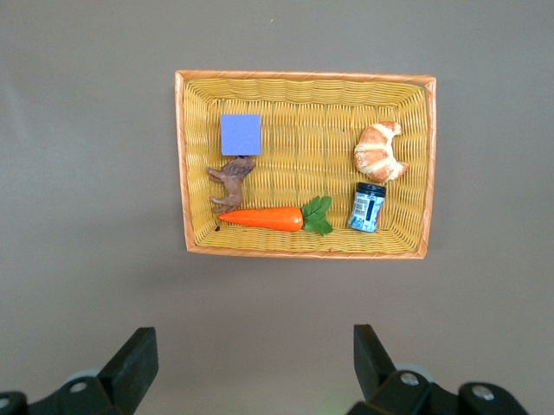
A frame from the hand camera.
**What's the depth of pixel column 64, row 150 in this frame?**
About 0.580 m from the camera.

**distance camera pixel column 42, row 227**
Estimated at 0.604 m.

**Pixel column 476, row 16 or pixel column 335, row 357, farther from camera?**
I'd go with pixel column 335, row 357.

